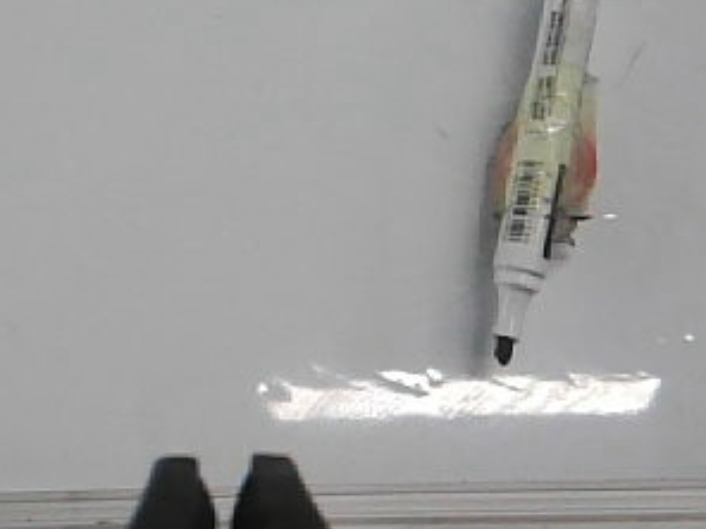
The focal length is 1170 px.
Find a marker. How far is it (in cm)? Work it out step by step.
Position in the image: (547, 160)
Edge pixels: (508, 131), (591, 137)
Span in the image = sqrt((591 - 508)^2 + (137 - 131)^2) = 83 px
Physical span: about 2.4 cm
Distance = focal length * physical span / span in the image = 1170 * 2.4 / 83 = 33.8 cm
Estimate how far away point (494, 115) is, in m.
0.357
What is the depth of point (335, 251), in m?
0.346
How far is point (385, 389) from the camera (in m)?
0.336
